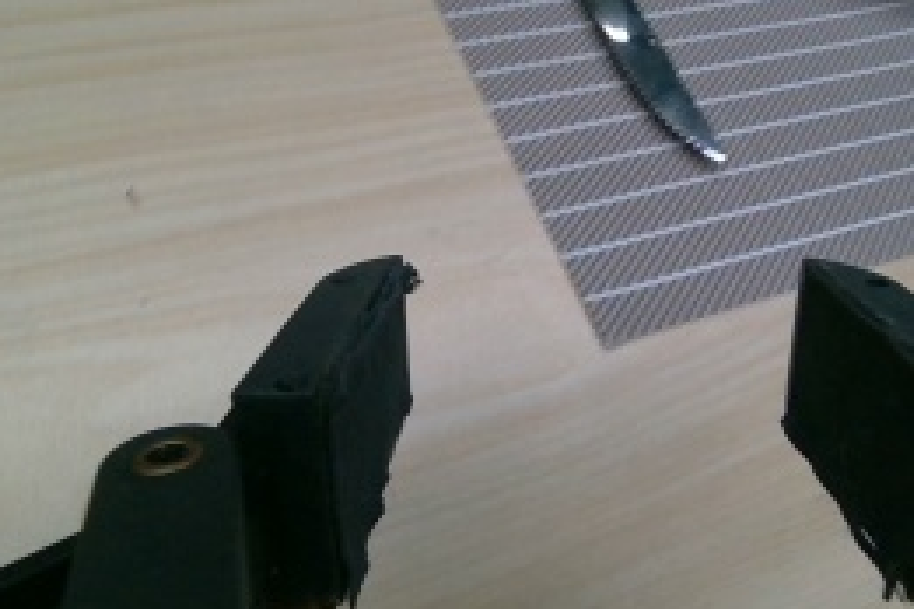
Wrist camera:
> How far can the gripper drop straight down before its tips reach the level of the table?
Around 0.052 m.
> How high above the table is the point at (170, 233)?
Around 0.000 m.
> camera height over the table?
Around 0.150 m.
